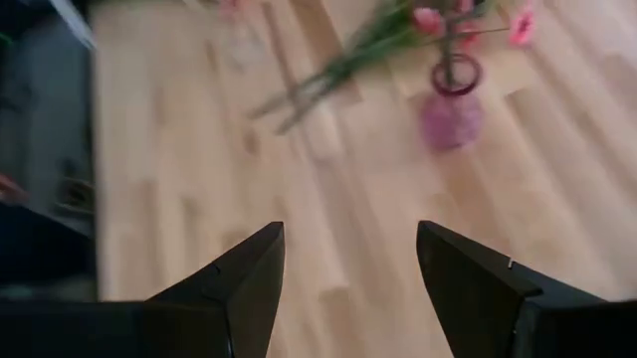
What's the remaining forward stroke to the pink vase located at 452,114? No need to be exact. 25 cm
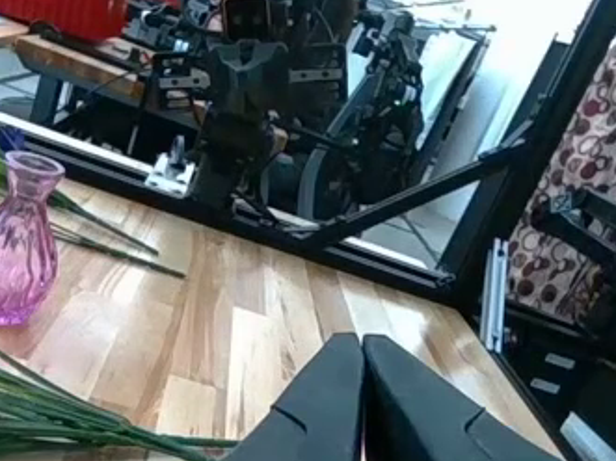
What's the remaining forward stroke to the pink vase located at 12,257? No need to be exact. 28 cm
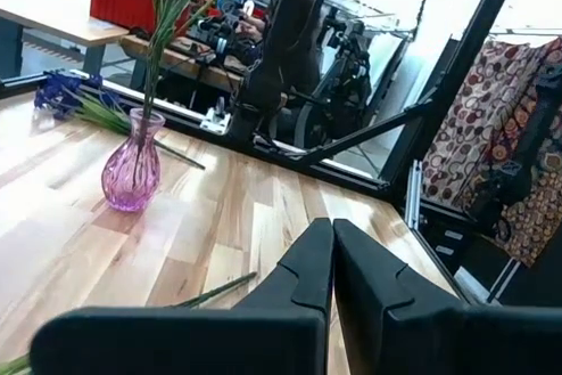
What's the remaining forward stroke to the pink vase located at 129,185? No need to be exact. 28 cm
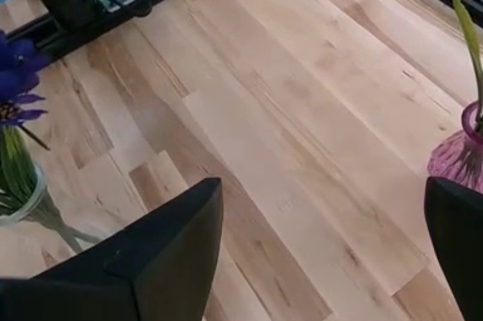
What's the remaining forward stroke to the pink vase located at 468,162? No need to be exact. 18 cm
